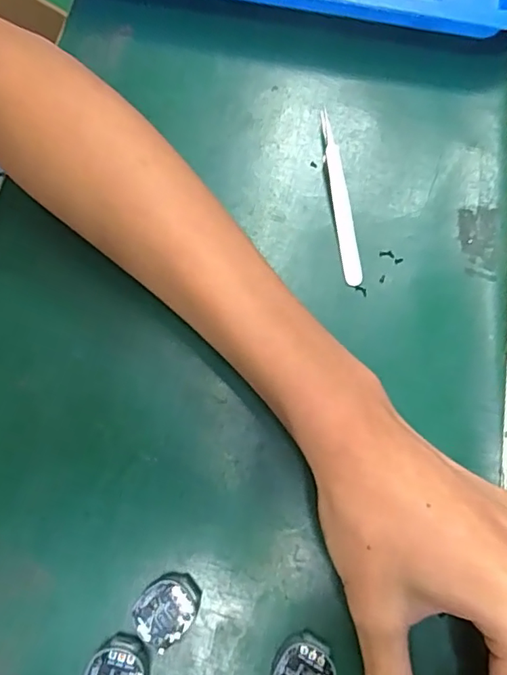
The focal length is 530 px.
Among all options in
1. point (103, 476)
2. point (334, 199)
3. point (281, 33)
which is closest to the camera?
point (103, 476)

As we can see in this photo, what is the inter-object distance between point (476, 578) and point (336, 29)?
1.109 feet

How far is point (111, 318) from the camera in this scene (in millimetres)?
281

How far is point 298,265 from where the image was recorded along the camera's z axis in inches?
11.59

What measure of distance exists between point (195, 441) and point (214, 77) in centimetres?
23.1

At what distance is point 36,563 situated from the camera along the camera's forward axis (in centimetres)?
24.8

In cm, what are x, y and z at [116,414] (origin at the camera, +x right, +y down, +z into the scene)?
(-7.0, 3.9, 27.0)

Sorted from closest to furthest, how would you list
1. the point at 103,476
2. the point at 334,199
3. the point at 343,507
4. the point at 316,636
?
the point at 343,507 → the point at 316,636 → the point at 103,476 → the point at 334,199

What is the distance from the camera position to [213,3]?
34.8 cm

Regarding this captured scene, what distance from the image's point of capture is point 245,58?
13.45 inches

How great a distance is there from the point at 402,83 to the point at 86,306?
24.3cm

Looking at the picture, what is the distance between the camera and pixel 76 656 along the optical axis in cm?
23.7

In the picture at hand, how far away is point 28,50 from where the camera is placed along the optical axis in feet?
0.830

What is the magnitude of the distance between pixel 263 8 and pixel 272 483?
1.014 ft

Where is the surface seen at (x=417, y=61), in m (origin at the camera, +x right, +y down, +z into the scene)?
(0.109, -0.183, 0.338)

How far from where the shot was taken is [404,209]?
0.982ft

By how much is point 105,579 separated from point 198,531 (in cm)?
4.6

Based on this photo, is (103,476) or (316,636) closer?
(316,636)

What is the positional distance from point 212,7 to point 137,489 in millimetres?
314

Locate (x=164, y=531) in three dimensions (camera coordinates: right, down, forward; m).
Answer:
(-0.042, 0.091, 0.252)

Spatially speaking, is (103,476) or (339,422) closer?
(339,422)

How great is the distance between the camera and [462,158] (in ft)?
1.012

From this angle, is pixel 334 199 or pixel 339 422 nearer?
pixel 339 422
